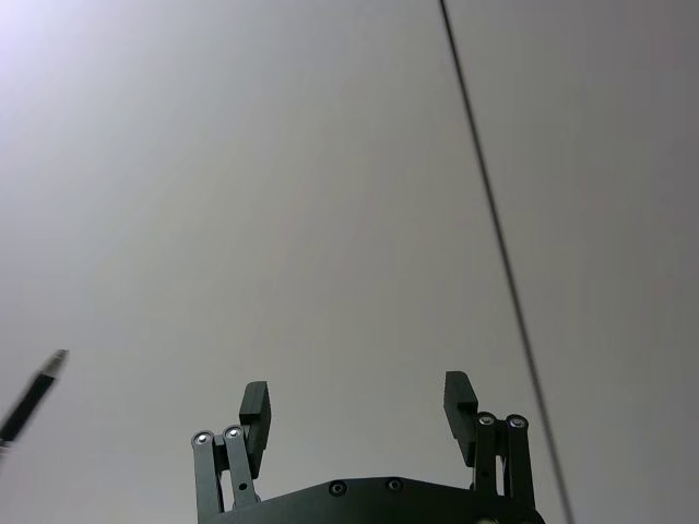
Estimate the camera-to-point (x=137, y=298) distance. about 49.5 centimeters
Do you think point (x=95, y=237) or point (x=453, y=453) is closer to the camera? point (x=453, y=453)
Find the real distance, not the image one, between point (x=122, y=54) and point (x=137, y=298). about 26.3 centimeters
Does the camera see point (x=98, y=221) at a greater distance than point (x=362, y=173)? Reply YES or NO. YES
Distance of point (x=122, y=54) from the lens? about 43.7 centimeters
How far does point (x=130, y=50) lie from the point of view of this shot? about 43.3 centimeters
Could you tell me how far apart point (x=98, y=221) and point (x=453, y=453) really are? about 45.9 centimeters
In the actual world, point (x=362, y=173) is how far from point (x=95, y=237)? about 33.1 centimeters
